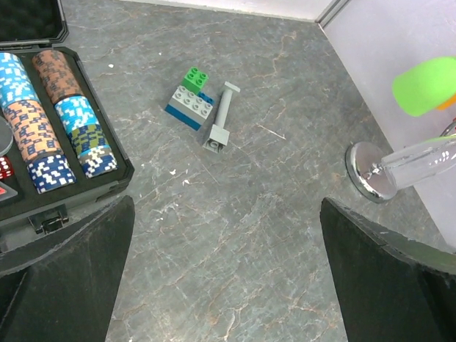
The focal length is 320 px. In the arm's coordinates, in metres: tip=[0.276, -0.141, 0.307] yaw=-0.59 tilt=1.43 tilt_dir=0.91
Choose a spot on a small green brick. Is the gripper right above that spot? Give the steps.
Small green brick: at (196, 78)
Where the gripper would land: (119, 295)
Error right in the image ≈ 0.056 m
Error up in the image ≈ 0.321 m
Image right, in the arm's axes = (cos(yaw), sin(yaw)) = (cos(-0.59), sin(-0.59)) = (0.831, -0.556)
Image up, in the arm's axes = (-sin(yaw), cos(yaw)) = (0.556, 0.831)
Move = error right · image right + error up · image up = 0.056 · (0.831, -0.556) + 0.321 · (0.556, 0.831) = (0.225, 0.236) m
New position = tip + move = (0.276, -0.141) + (0.225, 0.236) = (0.501, 0.095) m
Distance to move = √(0.225² + 0.236²) = 0.326 m
Lined up (within 0.02 m)? 0.326 ≥ 0.02, so no
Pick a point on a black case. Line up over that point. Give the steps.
Black case: at (12, 20)
Where the gripper would land: (119, 295)
Error right in the image ≈ -0.193 m
Error up in the image ≈ 0.298 m
Image right, in the arm's axes = (cos(yaw), sin(yaw)) = (cos(-0.59), sin(-0.59)) = (0.831, -0.556)
Image up, in the arm's axes = (-sin(yaw), cos(yaw)) = (0.556, 0.831)
Move = error right · image right + error up · image up = -0.193 · (0.831, -0.556) + 0.298 · (0.556, 0.831) = (0.005, 0.355) m
New position = tip + move = (0.276, -0.141) + (0.005, 0.355) = (0.281, 0.214) m
Distance to move = √(0.005² + 0.355²) = 0.355 m
Already lined up (within 0.02 m)? 0.355 ≥ 0.02, so no
